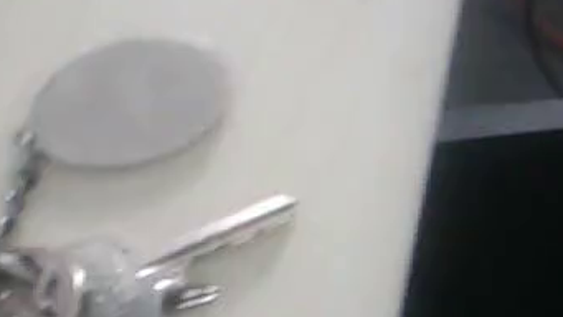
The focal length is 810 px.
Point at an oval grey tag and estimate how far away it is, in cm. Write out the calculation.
Location: (129, 101)
Opposite edges: (33, 103), (227, 103)
Apparent size = 227 - 33 = 194 px
Physical size ≈ 3.6 cm
Distance from the camera = focal length × physical size / apparent size = 810 × 3.6 / 194 = 15.0 cm
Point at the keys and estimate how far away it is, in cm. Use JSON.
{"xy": [18, 314], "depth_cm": 14.2}
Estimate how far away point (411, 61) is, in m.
0.169
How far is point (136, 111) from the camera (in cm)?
15.5
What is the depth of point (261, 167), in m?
0.160
